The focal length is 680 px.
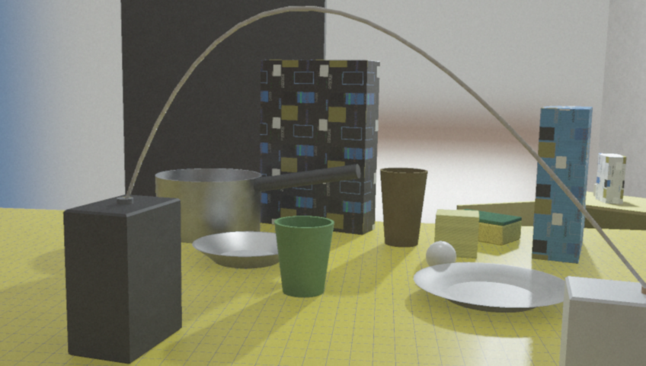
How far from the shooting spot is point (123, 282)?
22.40 inches

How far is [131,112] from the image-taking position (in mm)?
2850

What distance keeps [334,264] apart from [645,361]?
49.6 cm

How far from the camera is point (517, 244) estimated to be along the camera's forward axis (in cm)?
106.1

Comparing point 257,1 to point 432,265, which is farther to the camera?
point 257,1

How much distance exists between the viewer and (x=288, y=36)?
2.749 m

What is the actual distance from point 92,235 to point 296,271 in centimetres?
25.9

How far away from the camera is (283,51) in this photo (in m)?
2.758

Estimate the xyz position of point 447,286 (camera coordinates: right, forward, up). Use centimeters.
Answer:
(14.9, 81.1, -12.4)

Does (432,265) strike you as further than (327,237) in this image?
Yes

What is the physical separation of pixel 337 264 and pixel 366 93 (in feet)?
0.980

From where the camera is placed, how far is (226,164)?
2844 millimetres

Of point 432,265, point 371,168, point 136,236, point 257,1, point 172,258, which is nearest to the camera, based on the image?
point 136,236

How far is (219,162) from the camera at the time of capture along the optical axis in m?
2.846

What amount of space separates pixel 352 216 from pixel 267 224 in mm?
161

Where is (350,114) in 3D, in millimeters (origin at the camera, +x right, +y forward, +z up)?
(44, 1090, 110)

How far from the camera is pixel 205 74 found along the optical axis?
280.0 centimetres
